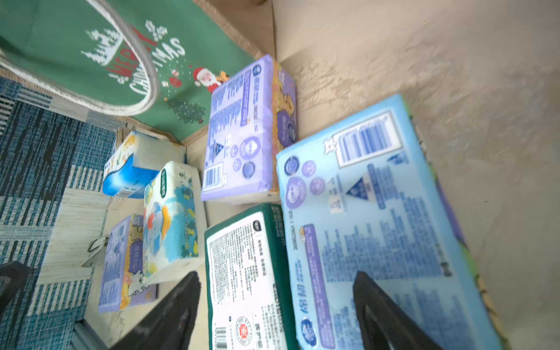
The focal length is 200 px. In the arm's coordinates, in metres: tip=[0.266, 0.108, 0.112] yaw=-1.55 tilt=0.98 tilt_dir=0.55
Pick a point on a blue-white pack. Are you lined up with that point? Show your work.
Blue-white pack: pixel (370, 219)
Where the gripper would land if it went straight down: (314, 277)
Gap right in the image: about 0.038 m
Gap up in the image: about 0.030 m
Image right, in the arm's axes = (cos(yaw), sin(yaw)) = (cos(-1.55), sin(-1.55)) = (0.021, -1.000)
Image up, in the arm's axes = (-sin(yaw), cos(yaw)) = (1.000, 0.021)
Move = gap right * image right + gap up * image up = 0.038 * (0.021, -1.000) + 0.030 * (1.000, 0.021) = (0.031, -0.037) m
New position = tip + move = (0.266, 0.108) + (0.031, -0.037) = (0.297, 0.071) m
Length of the move = sqrt(0.031^2 + (-0.037)^2) = 0.048 m
Lined up (within 0.02 m)? 0.048 >= 0.02, so no
